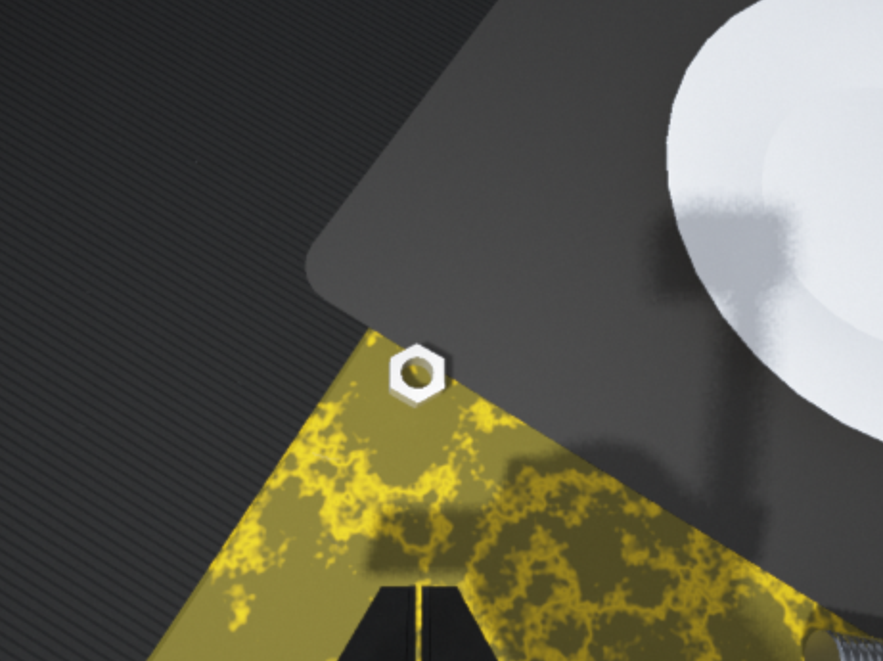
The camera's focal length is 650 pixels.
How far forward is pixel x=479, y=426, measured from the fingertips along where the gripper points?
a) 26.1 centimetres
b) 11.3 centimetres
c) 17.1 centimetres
b
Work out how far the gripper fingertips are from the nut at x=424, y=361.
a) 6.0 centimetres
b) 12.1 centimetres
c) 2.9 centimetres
b
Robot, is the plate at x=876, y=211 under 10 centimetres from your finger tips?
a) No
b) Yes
a
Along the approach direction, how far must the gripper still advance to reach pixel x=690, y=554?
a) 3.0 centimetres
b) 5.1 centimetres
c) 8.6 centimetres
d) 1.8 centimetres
c
